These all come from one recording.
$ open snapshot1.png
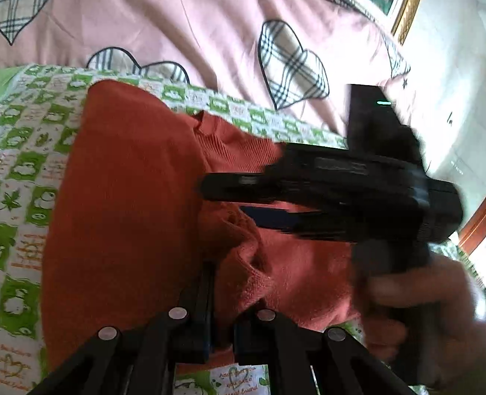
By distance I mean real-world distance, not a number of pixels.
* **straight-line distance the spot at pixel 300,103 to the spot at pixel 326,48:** 15.5 cm
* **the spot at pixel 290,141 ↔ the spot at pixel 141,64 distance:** 31.1 cm
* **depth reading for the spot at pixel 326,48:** 41.3 cm
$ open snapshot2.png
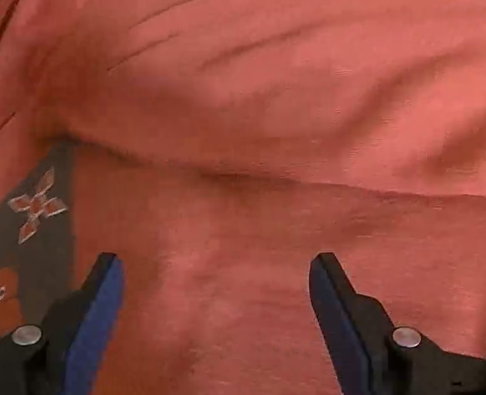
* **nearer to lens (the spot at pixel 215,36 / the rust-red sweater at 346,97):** The rust-red sweater at 346,97
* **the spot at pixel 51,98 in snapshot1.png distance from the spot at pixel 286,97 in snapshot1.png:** 45.1 cm
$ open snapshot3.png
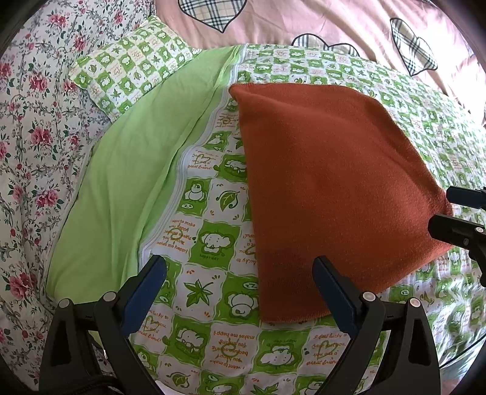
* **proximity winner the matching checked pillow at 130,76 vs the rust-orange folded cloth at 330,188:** The rust-orange folded cloth
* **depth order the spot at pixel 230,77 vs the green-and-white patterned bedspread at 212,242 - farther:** The spot at pixel 230,77
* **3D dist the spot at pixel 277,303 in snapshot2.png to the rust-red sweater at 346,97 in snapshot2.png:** 10.3 cm
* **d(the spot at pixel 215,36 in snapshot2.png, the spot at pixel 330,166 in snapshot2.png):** 10.6 cm
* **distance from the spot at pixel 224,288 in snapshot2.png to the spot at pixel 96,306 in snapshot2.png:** 8.5 cm
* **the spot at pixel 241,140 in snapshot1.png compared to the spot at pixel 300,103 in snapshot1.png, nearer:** The spot at pixel 241,140 in snapshot1.png
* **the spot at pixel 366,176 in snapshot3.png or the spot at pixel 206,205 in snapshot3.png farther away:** The spot at pixel 206,205 in snapshot3.png
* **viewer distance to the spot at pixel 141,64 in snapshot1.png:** 33.4 cm
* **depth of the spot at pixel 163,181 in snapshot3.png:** 20.9 cm
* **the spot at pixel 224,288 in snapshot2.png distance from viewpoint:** 17.0 cm
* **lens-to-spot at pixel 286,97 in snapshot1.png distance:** 46.9 cm
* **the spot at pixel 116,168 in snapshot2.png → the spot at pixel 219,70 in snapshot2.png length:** 8.1 cm
